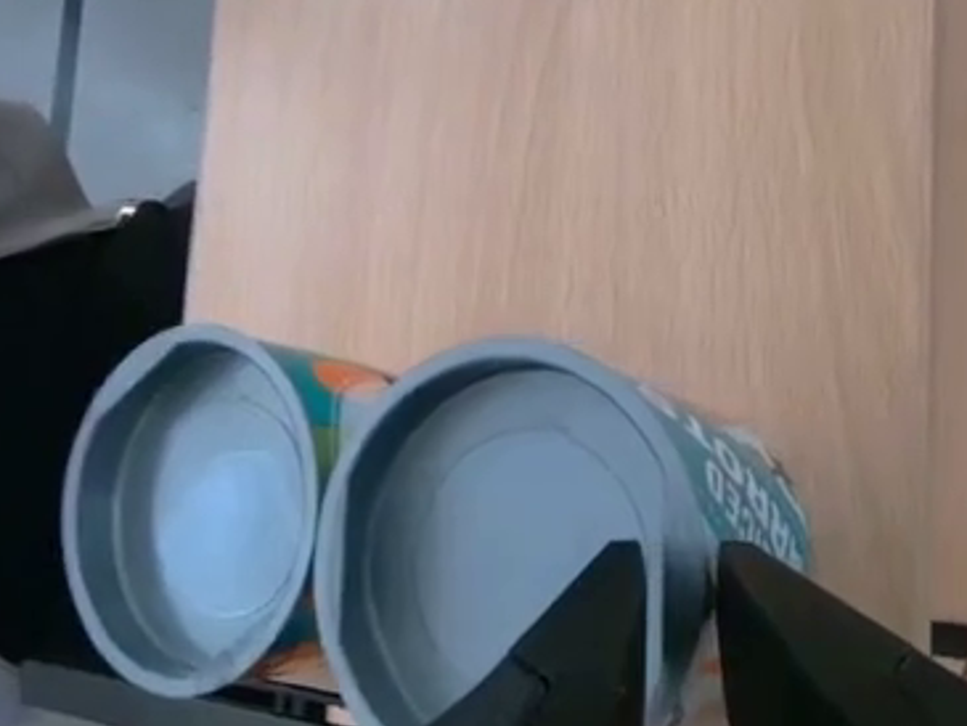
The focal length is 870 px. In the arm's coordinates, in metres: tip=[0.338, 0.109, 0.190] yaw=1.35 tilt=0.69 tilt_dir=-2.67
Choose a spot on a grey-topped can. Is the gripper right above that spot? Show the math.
Grey-topped can: at (483, 536)
Spot straight below the gripper: (697, 588)
Gap right in the picture ~ -0.026 m
Gap up in the picture ~ 0.006 m
Picture right, in the arm's axes = (cos(yaw), sin(yaw)) = (cos(1.35), sin(1.35)) = (0.219, 0.976)
Picture up, in the arm's axes = (-sin(yaw), cos(yaw)) = (-0.976, 0.219)
Move = gap right * picture right + gap up * picture up = -0.026 * (0.219, 0.976) + 0.006 * (-0.976, 0.219) = (-0.012, -0.024) m
Goal = tip + move = (0.338, 0.109) + (-0.012, -0.024) = (0.326, 0.085) m
Length of the move = sqrt((-0.012)**2 + (-0.024)**2) = 0.027 m
Lined up (within 0.02 m)? 0.027 >= 0.02, so no
